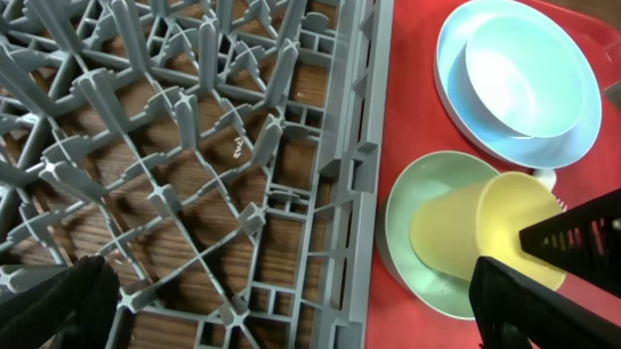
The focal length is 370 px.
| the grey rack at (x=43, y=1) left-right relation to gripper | left |
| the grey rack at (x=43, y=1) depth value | 22.5 cm |
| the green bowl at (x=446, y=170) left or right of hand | right |
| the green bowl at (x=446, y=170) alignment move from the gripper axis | right by 12.4 cm, down by 7.9 cm |
